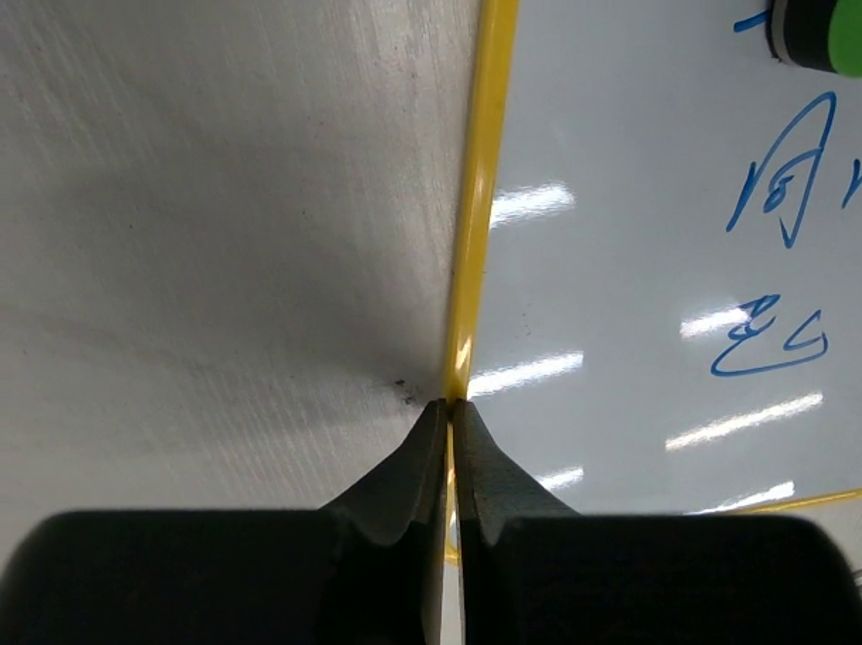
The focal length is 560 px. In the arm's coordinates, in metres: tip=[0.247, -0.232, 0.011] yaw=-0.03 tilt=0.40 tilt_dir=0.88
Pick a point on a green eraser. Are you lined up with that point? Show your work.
Green eraser: at (838, 36)
Going straight down, the gripper lands at: (444, 398)
Gap right in the image ≈ 0.074 m
Gap up in the image ≈ 0.088 m
Image right, in the arm's axes = (cos(yaw), sin(yaw)) = (cos(-0.03), sin(-0.03)) = (1.000, -0.030)
Image up, in the arm's axes = (-sin(yaw), cos(yaw)) = (0.030, 1.000)
Move = gap right · image right + gap up · image up = 0.074 · (1.000, -0.030) + 0.088 · (0.030, 1.000) = (0.077, 0.086) m
Target = tip + move = (0.247, -0.232) + (0.077, 0.086) = (0.324, -0.146) m
Length of the move = √(0.077² + 0.086²) = 0.115 m
Lined up (within 0.02 m)? 0.115 ≥ 0.02, so no
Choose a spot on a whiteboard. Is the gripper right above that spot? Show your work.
Whiteboard: at (690, 343)
Going straight down, the gripper lands at: (444, 398)
Gap right in the image ≈ 0.076 m
Gap up in the image ≈ 0.006 m
Image right, in the arm's axes = (cos(yaw), sin(yaw)) = (cos(-0.03), sin(-0.03)) = (1.000, -0.030)
Image up, in the arm's axes = (-sin(yaw), cos(yaw)) = (0.030, 1.000)
Move = gap right · image right + gap up · image up = 0.076 · (1.000, -0.030) + 0.006 · (0.030, 1.000) = (0.076, 0.004) m
Target = tip + move = (0.247, -0.232) + (0.076, 0.004) = (0.323, -0.228) m
Length of the move = √(0.076² + 0.004²) = 0.076 m
Lined up (within 0.02 m)? 0.076 ≥ 0.02, so no
